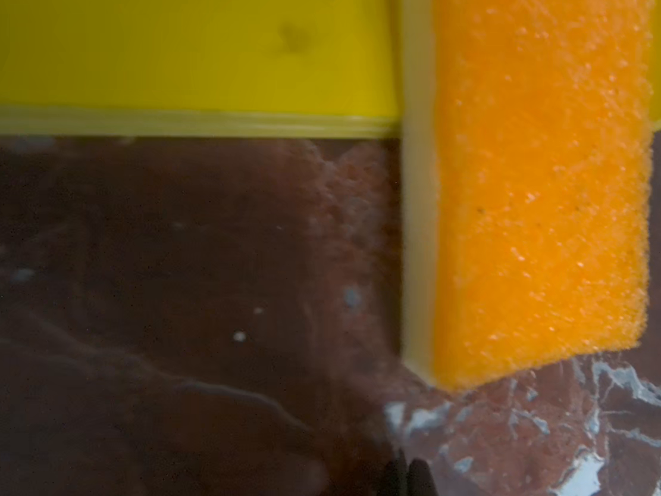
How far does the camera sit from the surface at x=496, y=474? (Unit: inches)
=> 4.2 inches.
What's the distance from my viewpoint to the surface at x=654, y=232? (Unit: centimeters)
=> 13.7 centimeters.
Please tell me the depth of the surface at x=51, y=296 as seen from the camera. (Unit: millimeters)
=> 87 millimeters.
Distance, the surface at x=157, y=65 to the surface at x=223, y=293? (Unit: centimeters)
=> 4.4 centimeters.
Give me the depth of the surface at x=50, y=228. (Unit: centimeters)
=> 8.9 centimeters.
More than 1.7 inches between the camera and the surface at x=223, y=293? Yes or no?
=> Yes.
